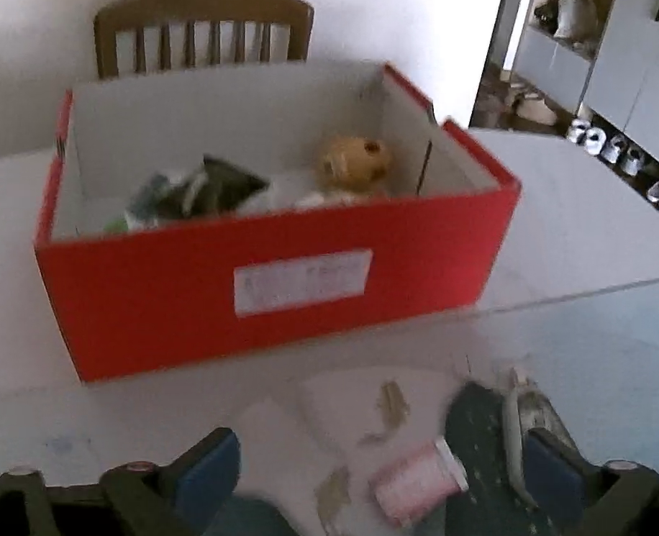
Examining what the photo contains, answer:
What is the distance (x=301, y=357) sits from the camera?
33.7 cm

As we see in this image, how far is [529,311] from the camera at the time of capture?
1.277ft

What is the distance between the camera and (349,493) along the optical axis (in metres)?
0.269

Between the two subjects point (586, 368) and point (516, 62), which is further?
point (516, 62)

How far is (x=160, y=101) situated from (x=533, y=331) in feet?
1.121

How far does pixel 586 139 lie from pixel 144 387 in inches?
101.71

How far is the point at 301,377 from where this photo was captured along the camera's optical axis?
325mm

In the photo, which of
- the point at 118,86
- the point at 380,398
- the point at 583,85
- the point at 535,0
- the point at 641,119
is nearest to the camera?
the point at 380,398

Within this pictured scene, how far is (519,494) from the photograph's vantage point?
27.0 cm

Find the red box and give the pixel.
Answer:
[173,301]

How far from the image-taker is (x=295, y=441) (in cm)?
29.0

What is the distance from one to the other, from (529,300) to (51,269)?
0.333 meters

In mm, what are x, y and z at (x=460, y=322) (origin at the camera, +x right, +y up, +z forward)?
(92, -38, 373)

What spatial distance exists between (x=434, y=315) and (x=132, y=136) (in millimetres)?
282

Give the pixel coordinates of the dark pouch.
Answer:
(538, 414)

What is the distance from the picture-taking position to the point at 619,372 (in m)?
0.348

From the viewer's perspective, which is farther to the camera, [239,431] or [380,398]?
[380,398]

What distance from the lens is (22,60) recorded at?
961 mm

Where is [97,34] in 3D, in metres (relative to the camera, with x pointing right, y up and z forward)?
(-0.471, 0.469, 0.938)
